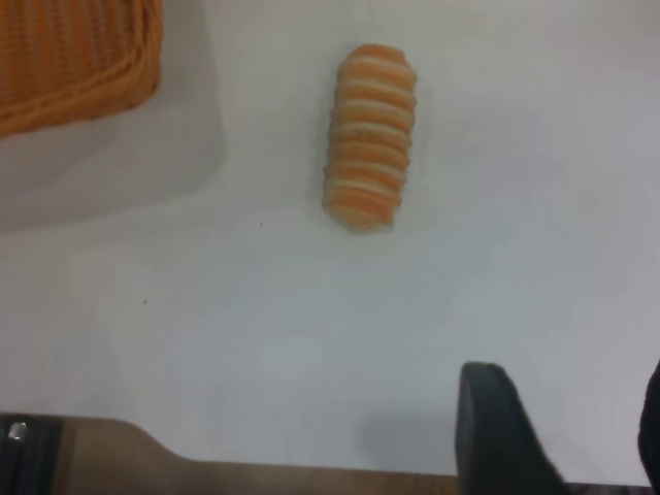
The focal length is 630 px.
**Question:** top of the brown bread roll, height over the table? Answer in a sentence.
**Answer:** Its top is 42 mm up.

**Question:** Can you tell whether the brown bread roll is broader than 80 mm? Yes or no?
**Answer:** No

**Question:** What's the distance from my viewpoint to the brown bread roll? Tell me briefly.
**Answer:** Roughly 459 mm from the viewpoint.

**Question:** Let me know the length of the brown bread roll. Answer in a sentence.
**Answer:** I'd say 143 mm.

